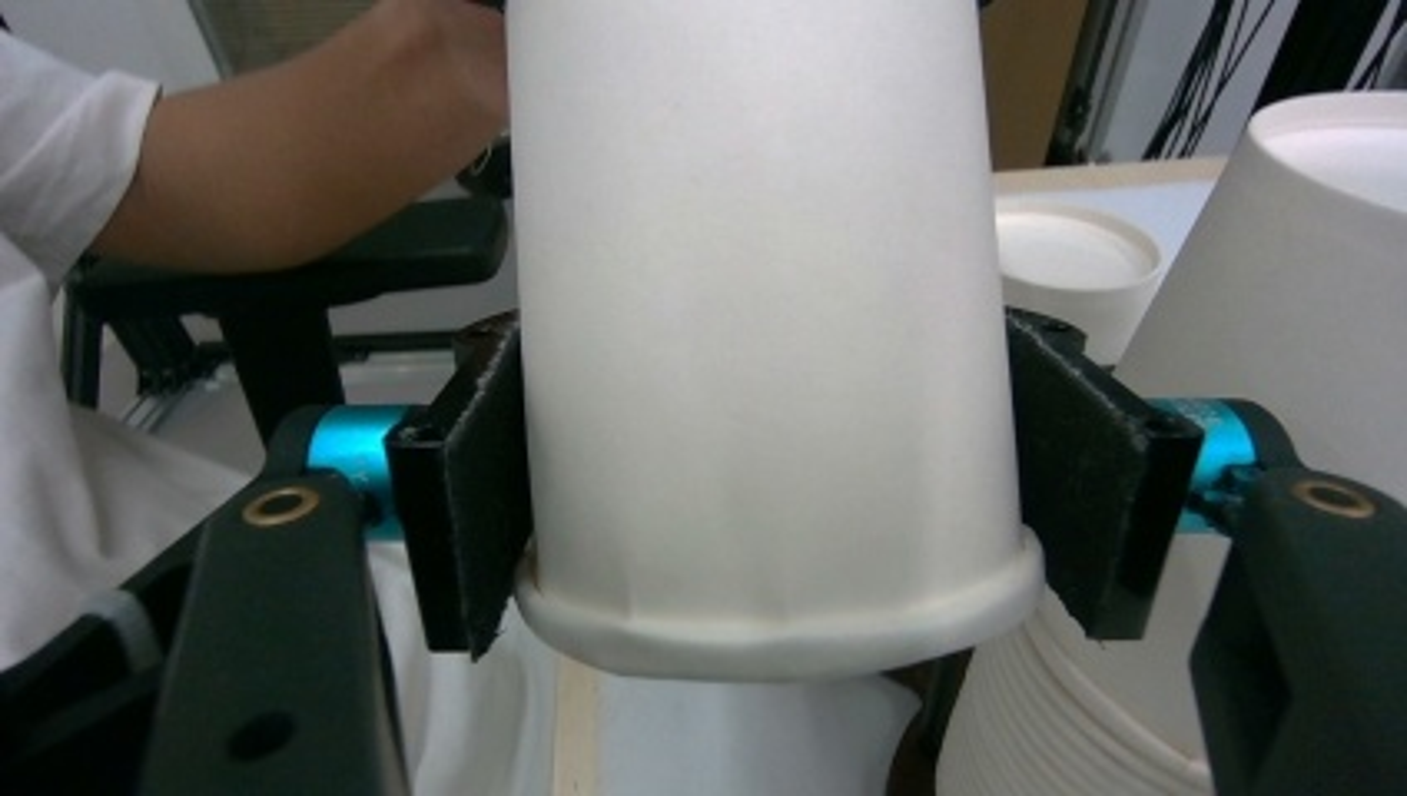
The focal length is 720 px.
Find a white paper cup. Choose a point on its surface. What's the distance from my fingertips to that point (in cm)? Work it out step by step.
Where the fingertips would meet: at (760, 439), depth: about 11.2 cm
White paper cup: at (754, 316), depth: about 7.5 cm
Forward = object depth - fingertip depth = 7.5 - 11.2 = -3.7 cm
Right of the fingertips: about -0.3 cm
Down from the fingertips: about -1.5 cm
Distance = sqrt(forward^2 + right^2 + down^2) = sqrt((-3.7)^2 + (-0.3)^2 + (-1.5)^2) = 4.0 cm
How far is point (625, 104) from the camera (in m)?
0.07
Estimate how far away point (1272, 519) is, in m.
0.07
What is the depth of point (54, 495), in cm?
22.4
